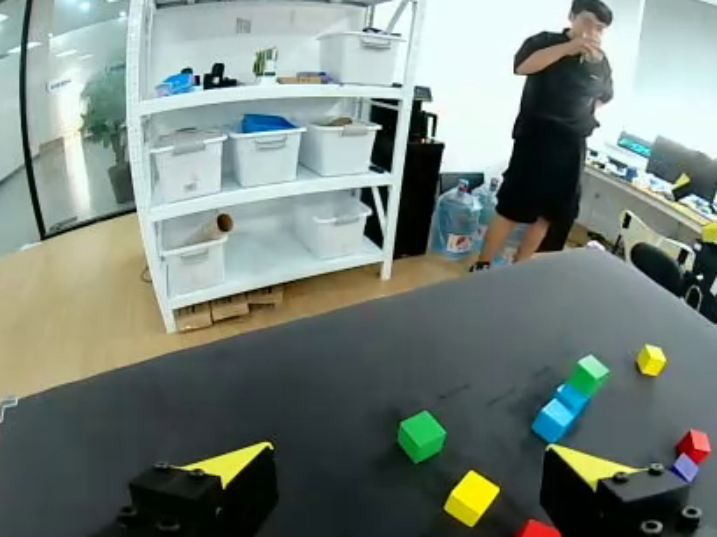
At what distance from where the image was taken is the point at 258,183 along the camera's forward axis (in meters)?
1.392

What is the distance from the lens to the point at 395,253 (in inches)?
80.43

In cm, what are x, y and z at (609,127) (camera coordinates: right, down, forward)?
(227.1, -142.9, 271.2)

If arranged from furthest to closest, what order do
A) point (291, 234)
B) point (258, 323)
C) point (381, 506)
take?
point (291, 234) > point (258, 323) > point (381, 506)

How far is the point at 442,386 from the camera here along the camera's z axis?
1.214 ft

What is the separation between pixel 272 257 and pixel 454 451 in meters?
1.500

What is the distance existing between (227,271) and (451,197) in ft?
4.194

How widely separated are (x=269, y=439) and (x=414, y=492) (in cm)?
13.7

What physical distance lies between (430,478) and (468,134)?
7.793 feet

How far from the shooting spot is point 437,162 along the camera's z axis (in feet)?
6.156

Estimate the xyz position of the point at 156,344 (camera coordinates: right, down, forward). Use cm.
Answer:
(-86.7, 29.2, 138.2)

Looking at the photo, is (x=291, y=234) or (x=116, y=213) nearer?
(x=291, y=234)

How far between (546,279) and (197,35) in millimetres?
1718

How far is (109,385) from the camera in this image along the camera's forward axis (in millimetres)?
330

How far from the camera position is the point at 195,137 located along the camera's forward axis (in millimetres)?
1253

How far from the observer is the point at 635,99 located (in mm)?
2509

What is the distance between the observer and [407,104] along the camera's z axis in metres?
1.495

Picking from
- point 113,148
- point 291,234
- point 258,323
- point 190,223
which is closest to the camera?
point 190,223

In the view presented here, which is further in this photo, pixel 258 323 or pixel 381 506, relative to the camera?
pixel 258 323

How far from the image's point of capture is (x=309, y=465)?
11.06 inches

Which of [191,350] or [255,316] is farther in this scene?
[255,316]

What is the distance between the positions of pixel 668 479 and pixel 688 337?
2.210ft

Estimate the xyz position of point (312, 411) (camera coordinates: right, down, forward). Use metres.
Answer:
(-0.046, 0.135, 0.333)
